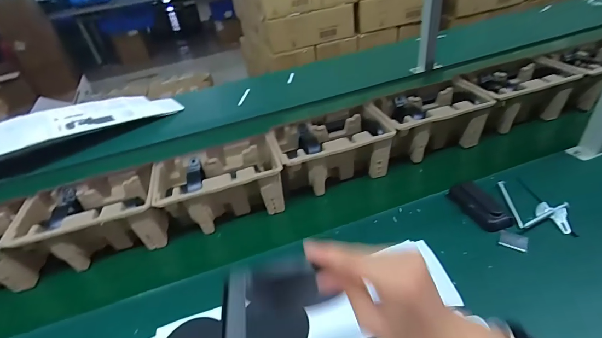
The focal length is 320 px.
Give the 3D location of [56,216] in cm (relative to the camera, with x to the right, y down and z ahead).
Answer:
(-41.4, 8.1, 54.2)

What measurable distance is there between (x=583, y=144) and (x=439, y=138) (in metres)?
0.27

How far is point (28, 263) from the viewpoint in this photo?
0.55 metres

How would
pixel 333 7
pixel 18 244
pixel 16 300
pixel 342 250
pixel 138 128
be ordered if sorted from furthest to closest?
pixel 333 7 → pixel 138 128 → pixel 16 300 → pixel 18 244 → pixel 342 250

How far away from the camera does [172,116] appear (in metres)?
1.07

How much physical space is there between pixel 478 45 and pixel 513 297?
2.895 feet

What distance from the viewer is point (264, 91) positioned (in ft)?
3.71

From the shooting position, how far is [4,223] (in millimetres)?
565

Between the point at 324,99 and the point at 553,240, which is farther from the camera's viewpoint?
the point at 324,99

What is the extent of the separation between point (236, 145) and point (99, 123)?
58.6 centimetres

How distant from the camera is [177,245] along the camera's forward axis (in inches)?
23.79

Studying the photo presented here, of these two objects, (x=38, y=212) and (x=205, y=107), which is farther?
(x=205, y=107)

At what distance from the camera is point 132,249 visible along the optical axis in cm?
59.0

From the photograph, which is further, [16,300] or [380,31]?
[380,31]

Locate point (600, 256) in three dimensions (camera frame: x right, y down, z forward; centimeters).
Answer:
(49.7, 14.5, 53.3)

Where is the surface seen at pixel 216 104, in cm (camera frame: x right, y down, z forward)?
(-29.1, -22.1, 110.4)

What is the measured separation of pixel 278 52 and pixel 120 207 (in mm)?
1478

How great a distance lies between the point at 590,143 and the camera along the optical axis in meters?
0.62

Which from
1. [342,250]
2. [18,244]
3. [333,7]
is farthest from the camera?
[333,7]

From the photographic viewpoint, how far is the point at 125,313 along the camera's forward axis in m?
0.48

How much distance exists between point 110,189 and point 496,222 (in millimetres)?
692

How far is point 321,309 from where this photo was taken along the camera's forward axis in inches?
16.38

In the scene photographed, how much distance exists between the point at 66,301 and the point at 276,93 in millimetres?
819
